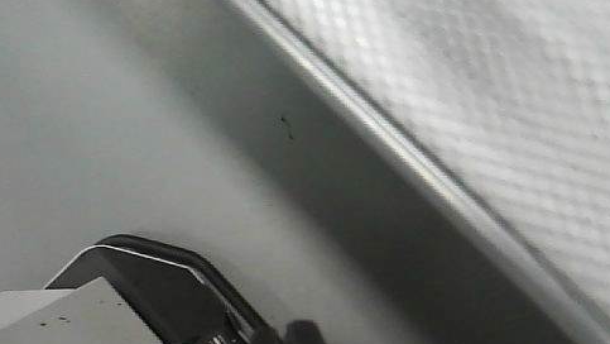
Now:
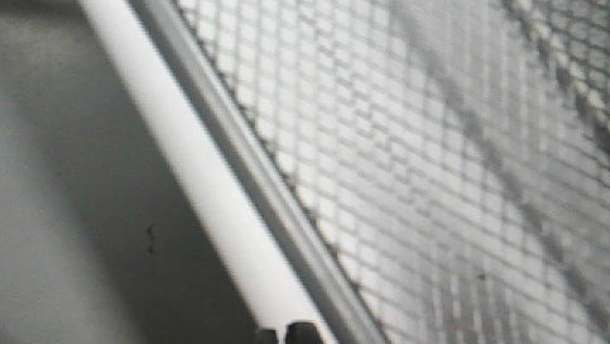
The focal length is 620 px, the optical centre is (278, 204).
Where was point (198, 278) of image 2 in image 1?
[337, 147]
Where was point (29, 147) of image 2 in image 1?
[160, 78]
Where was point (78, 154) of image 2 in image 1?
[201, 71]
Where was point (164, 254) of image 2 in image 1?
[301, 135]
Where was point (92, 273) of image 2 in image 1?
[245, 169]
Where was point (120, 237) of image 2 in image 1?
[258, 131]
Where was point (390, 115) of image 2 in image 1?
out of view
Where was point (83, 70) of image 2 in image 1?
out of view
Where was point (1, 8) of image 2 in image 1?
out of view
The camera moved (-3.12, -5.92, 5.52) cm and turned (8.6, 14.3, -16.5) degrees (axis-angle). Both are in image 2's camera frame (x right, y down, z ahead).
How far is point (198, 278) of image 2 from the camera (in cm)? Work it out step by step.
In image 1: (337, 147)
Lens distortion: small
Corrected for the turn = (337, 147) rotated by (-8.6, -14.3, 16.5) degrees = (184, 236)
Shift in y = 236 - 278 = -42 px
Pixels from centre = 236 - 204 = 32 px
Depth = (focal length * move down - pixels from centre * move ahead) / shift = (620 * (-5.92) - 32 * 5.52) / (-42) = (-3670.4 - 176.64) / (-42) = -3847.04 / (-42) = 91.6 cm
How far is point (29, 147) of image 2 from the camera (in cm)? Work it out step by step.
In image 1: (160, 78)
Lens distortion: small
Corrected for the turn = (160, 78) rotated by (-8.6, -14.3, 16.5) degrees = (26, 114)
Shift in y = 114 - 147 = -33 px
Pixels from centre = 114 - 204 = -90 px
Depth = (focal length * move down - pixels from centre * move ahead) / shift = (620 * (-5.92) - (-90) * 5.52) / (-33) = (-3670.4 - (-496.8)) / (-33) = -3173.6 / (-33) = 96.2 cm
